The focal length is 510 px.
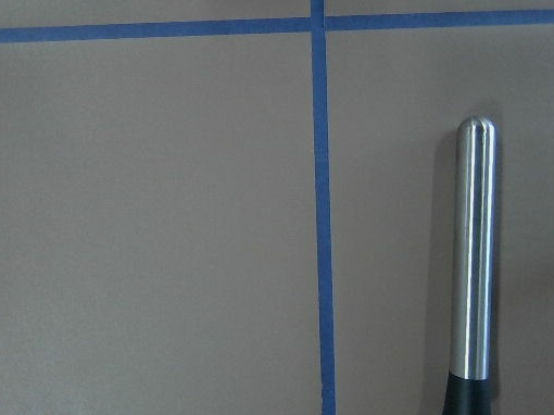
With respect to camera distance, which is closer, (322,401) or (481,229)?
(481,229)

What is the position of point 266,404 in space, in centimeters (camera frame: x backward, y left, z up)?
(-36.3, 0.7, -14.0)

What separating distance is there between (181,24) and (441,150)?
0.649 feet

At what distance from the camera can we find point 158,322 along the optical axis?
0.358m

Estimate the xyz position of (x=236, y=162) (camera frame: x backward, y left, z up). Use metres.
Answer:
(-0.349, 0.028, 0.031)

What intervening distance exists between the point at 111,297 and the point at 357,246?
17.7 centimetres

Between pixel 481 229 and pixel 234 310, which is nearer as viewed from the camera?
pixel 481 229

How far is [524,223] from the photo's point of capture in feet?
1.159

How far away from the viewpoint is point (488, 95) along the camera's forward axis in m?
0.346

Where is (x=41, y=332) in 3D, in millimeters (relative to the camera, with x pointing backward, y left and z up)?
(-359, 167, -89)

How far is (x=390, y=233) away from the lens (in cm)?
35.3

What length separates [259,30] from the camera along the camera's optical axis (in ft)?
1.121

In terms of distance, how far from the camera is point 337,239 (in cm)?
35.3

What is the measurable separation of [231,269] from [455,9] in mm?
235

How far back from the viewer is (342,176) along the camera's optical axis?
0.350m

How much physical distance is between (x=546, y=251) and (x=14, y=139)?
37.8 centimetres

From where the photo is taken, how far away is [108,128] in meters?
0.347

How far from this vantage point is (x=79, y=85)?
344 millimetres

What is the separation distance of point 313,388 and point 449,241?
14.1cm

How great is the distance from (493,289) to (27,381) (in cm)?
33.6
